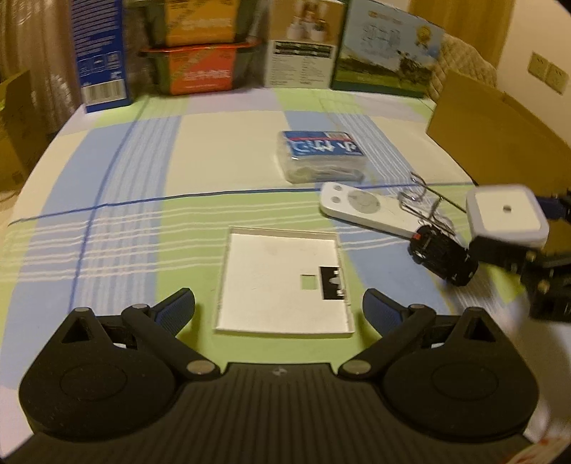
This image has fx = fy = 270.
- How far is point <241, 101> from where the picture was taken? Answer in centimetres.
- 37 centimetres
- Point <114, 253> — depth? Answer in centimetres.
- 18 centimetres
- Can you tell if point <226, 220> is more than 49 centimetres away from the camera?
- no
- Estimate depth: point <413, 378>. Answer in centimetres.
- 5 centimetres
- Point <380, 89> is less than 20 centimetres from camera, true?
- no
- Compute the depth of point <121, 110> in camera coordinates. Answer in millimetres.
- 335 millimetres
